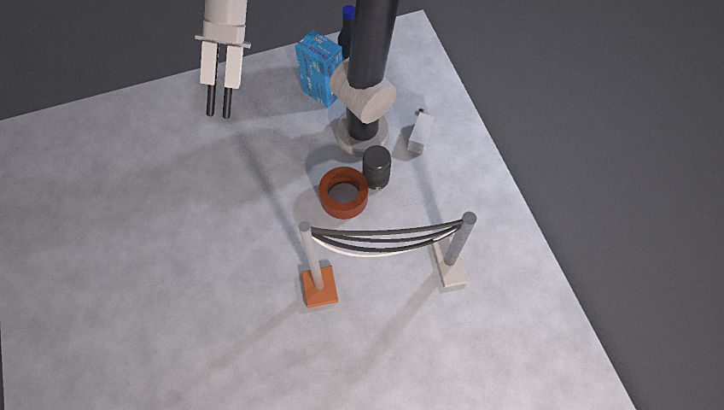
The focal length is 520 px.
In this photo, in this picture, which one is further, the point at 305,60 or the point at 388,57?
the point at 388,57

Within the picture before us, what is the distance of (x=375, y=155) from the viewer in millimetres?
1164

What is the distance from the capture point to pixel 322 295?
1.122m

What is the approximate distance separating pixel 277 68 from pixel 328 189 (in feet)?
1.326

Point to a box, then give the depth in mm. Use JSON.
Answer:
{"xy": [318, 66], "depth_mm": 1216}

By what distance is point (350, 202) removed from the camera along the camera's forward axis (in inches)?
46.45

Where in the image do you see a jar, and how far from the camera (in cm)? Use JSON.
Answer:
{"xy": [376, 166], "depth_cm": 115.1}

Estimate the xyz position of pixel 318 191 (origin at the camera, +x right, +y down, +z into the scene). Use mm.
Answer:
(-99, -30, 1191)

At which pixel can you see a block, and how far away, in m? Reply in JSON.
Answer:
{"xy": [420, 133], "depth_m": 1.260}

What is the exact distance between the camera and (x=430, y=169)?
1.271 meters

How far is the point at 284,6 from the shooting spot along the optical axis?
2312 mm

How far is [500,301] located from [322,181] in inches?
18.89

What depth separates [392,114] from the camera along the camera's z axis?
1340mm

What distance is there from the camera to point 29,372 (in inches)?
42.00

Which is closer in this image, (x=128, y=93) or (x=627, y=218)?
(x=128, y=93)

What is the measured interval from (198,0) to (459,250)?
1864mm

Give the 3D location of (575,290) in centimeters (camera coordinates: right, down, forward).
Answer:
(72.2, 29.1, 176.2)

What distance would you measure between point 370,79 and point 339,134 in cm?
23.6

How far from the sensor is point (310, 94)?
53.25 inches

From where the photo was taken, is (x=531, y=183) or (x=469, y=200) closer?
(x=469, y=200)
